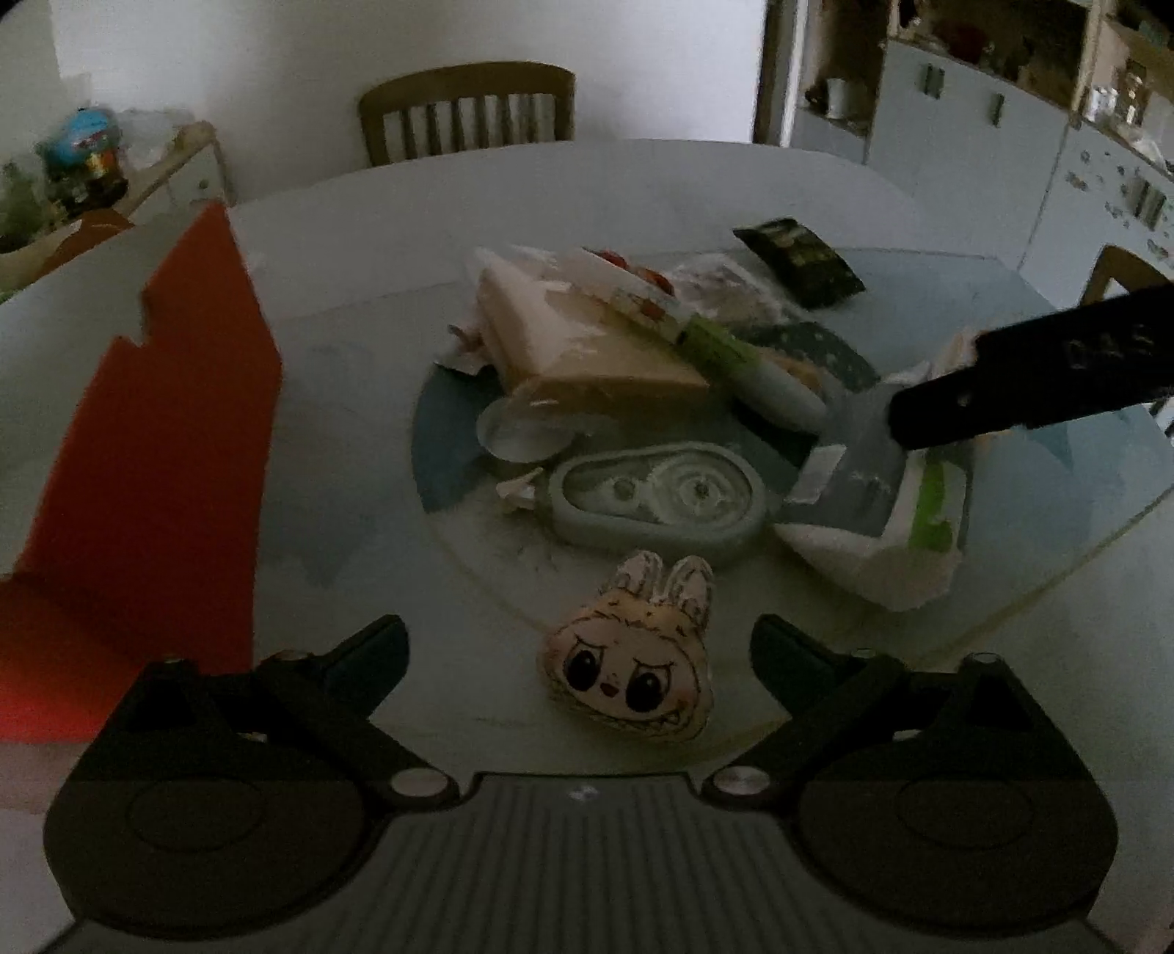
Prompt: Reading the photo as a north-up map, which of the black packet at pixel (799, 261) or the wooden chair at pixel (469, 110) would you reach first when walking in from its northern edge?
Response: The wooden chair.

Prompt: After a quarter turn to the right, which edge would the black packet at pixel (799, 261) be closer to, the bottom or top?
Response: Bottom.

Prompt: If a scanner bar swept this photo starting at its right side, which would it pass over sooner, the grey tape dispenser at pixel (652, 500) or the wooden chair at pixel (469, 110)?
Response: The grey tape dispenser.

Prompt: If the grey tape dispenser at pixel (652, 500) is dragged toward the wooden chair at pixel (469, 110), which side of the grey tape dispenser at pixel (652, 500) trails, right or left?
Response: Right.

